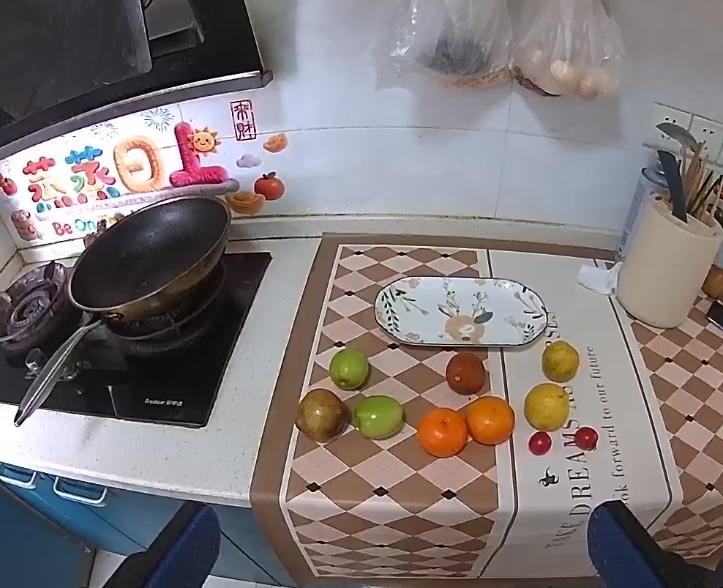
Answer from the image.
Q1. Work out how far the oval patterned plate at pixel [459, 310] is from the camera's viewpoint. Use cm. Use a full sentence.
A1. The z-distance from the camera to the oval patterned plate at pixel [459, 310] is 72.9 cm.

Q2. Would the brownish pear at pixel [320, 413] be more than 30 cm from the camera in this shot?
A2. Yes

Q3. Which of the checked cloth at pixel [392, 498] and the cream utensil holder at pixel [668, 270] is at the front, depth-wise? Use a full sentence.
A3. Looking at the checked cloth at pixel [392, 498] and the cream utensil holder at pixel [668, 270], what sits nearer the lens is the checked cloth.

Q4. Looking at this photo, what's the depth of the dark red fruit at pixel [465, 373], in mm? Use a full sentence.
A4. The dark red fruit at pixel [465, 373] lies at roughly 582 mm from the camera.

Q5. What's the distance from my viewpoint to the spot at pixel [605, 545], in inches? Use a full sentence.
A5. The z-distance from the camera to the spot at pixel [605, 545] is 3.3 in.

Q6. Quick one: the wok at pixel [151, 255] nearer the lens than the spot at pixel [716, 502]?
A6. No

